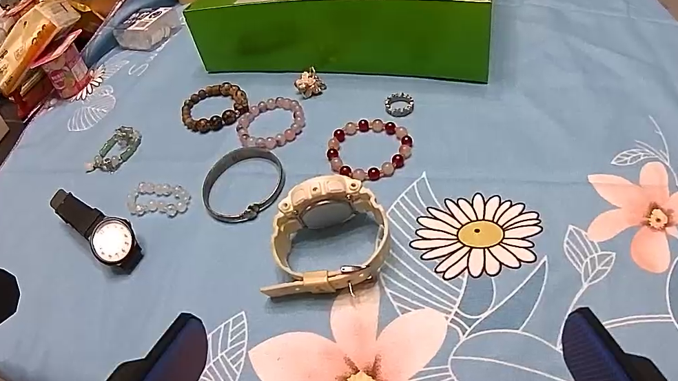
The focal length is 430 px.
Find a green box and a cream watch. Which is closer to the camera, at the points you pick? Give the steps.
Green box: pixel (399, 3), depth ~ 28.9 cm
Cream watch: pixel (319, 202), depth ~ 22.2 cm
Comparison: 22.2 < 28.9
Closer to the camera: cream watch
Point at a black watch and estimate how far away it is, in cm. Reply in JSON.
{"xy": [112, 240], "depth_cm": 23.6}
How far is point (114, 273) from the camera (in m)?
0.24
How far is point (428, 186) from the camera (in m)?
0.27
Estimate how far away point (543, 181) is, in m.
0.26
